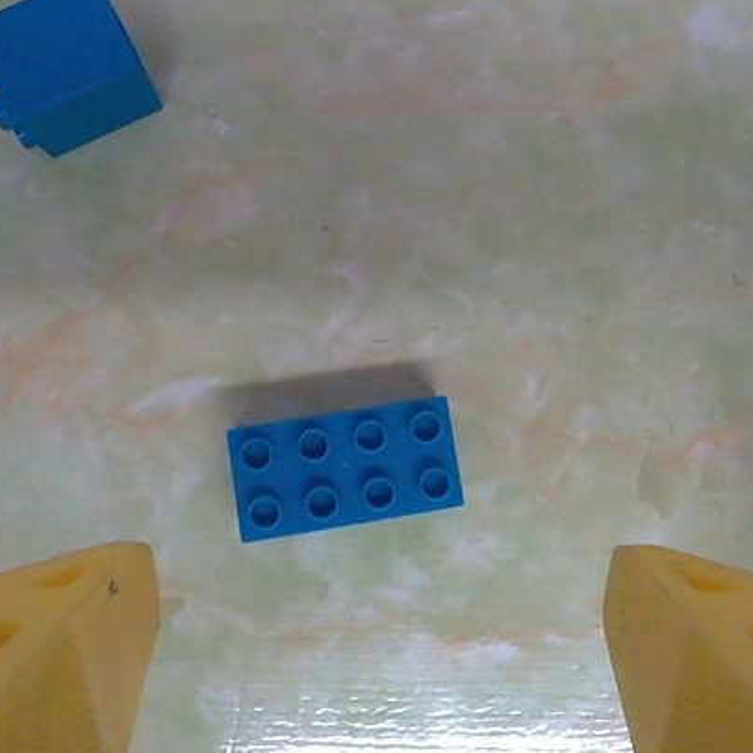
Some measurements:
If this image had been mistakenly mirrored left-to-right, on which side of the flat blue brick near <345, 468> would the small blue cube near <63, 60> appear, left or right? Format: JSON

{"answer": "right"}

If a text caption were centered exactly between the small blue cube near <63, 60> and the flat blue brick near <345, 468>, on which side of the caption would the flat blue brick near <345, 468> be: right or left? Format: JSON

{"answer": "right"}

